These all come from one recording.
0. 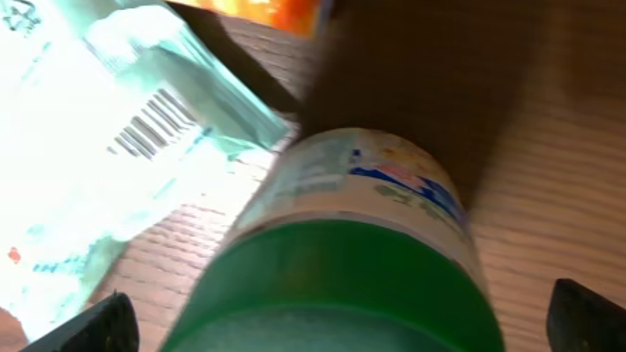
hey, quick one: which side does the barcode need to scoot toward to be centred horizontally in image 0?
Right.
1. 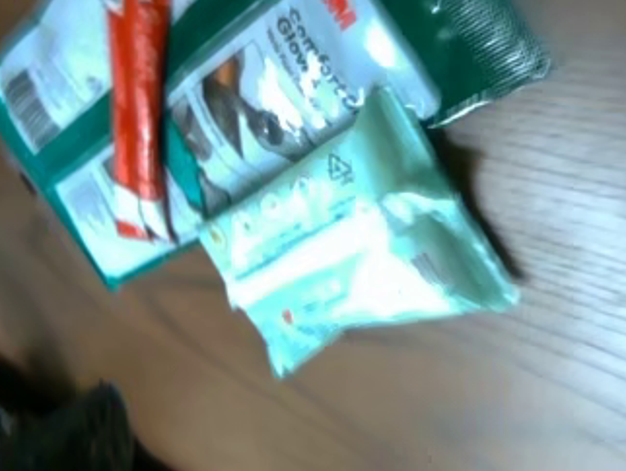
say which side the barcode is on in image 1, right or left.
Left.
